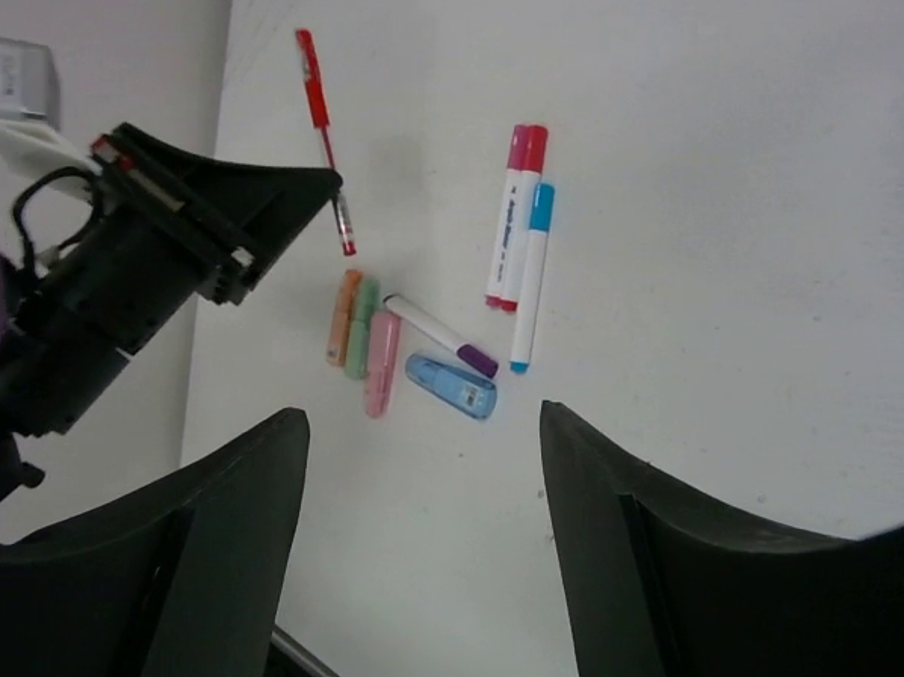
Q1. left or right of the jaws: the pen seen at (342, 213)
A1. left

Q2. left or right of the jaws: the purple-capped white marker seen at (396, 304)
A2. left

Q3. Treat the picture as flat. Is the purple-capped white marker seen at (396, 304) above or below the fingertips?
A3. above

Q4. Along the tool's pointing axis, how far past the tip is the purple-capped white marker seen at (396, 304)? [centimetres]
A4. ~24.1 cm

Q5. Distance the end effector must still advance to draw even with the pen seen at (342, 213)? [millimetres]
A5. ~233 mm

